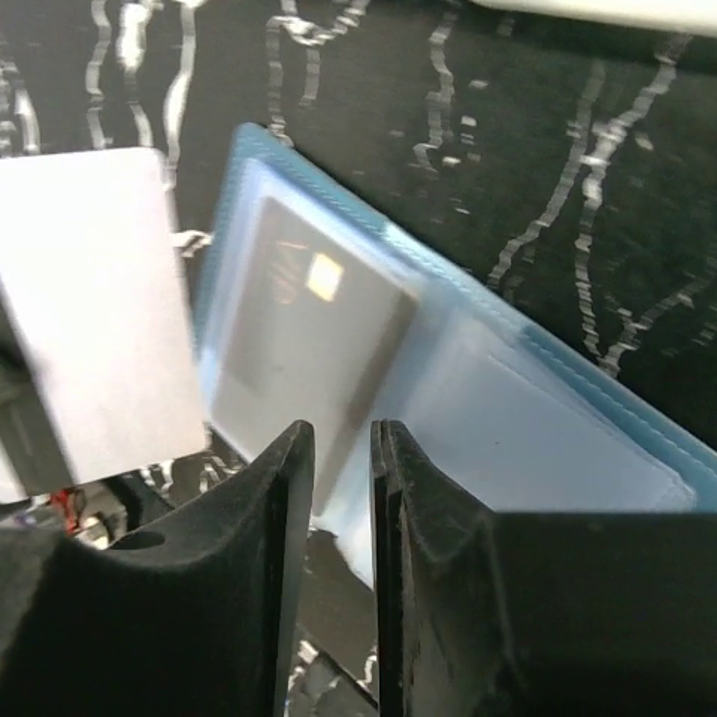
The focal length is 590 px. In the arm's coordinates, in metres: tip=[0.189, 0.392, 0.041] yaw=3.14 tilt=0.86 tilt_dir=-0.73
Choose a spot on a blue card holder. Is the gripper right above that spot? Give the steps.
Blue card holder: at (320, 299)
Going straight down, the gripper lands at: (371, 414)
Gap right in the picture ≈ -0.016 m
Gap up in the picture ≈ 0.029 m
Picture right, in the arm's axes = (cos(yaw), sin(yaw)) = (cos(3.14), sin(3.14)) = (-1.000, 0.002)
Picture up, in the arm's axes = (-sin(yaw), cos(yaw)) = (-0.002, -1.000)
Move = gap right · picture right + gap up · picture up = -0.016 · (-1.000, 0.002) + 0.029 · (-0.002, -1.000) = (0.016, -0.029) m
New position = tip + move = (0.189, 0.392) + (0.016, -0.029) = (0.205, 0.363) m
Distance to move = √(0.016² + (-0.029)²) = 0.033 m
Lined up (within 0.02 m)? 0.033 ≥ 0.02, so no
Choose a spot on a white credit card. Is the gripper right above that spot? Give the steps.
White credit card: at (38, 257)
Going straight down, the gripper lands at: (371, 414)
Gap right in the picture ≈ -0.034 m
Gap up in the picture ≈ 0.046 m
Picture right, in the arm's axes = (cos(yaw), sin(yaw)) = (cos(3.14), sin(3.14)) = (-1.000, 0.002)
Picture up, in the arm's axes = (-sin(yaw), cos(yaw)) = (-0.002, -1.000)
Move = gap right · picture right + gap up · picture up = -0.034 · (-1.000, 0.002) + 0.046 · (-0.002, -1.000) = (0.034, -0.046) m
New position = tip + move = (0.189, 0.392) + (0.034, -0.046) = (0.223, 0.346) m
Distance to move = √(0.034² + (-0.046)²) = 0.057 m
Lined up (within 0.02 m)? 0.057 ≥ 0.02, so no
